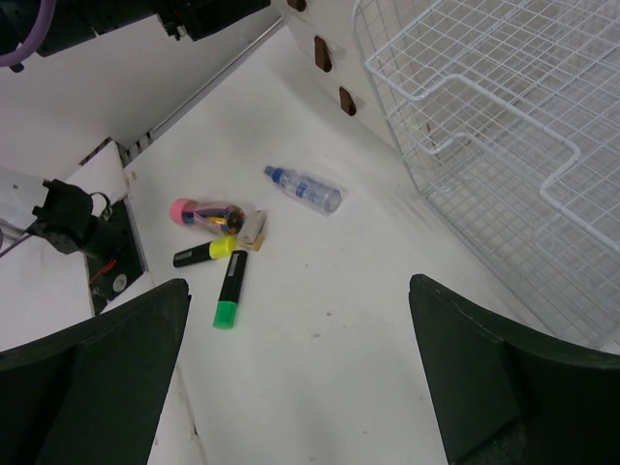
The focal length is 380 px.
### Suppose the pink tube gets bumped rightward in the photo. Does that move it toward the centre?
yes

### Sorting detections by x descending, would the pink tube come after or before an object sitting exactly at the image centre?
after

### If I pad the canvas so the rack at 504,107 ends up centred, which side needs no padding, left or right?
left

